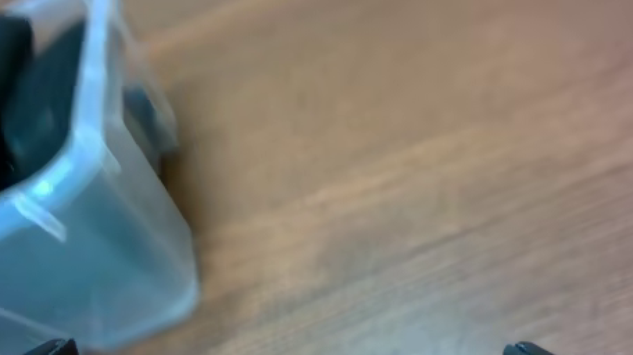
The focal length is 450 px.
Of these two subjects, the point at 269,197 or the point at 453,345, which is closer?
the point at 453,345

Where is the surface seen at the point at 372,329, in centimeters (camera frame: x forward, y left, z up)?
(23.6, -2.9, -8.0)

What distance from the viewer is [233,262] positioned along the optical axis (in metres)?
0.29

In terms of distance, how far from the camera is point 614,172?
26.0 cm

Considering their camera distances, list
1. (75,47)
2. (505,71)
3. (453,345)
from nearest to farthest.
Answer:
(453,345) < (75,47) < (505,71)

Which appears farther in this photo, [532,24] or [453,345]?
[532,24]

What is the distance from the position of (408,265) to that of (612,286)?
9.6 cm

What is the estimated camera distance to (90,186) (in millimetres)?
194

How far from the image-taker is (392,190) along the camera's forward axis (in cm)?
29.5

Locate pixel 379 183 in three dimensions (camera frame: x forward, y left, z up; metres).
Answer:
(0.301, -0.041, -0.004)

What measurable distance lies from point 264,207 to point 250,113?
0.374 feet

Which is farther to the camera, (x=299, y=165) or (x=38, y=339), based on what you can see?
(x=299, y=165)

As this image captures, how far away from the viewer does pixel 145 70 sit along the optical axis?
37.4cm

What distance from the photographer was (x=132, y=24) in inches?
22.59

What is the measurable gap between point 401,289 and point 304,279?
0.06m

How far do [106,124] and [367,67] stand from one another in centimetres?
23.5

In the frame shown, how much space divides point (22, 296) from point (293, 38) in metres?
0.34

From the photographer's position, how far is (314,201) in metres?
0.31

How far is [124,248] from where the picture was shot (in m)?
0.23

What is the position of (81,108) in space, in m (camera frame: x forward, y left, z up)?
(0.214, 0.115, 0.034)

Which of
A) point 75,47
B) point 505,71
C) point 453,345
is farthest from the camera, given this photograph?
point 505,71

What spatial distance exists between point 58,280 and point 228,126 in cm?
20.5

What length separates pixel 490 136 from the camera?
0.30m
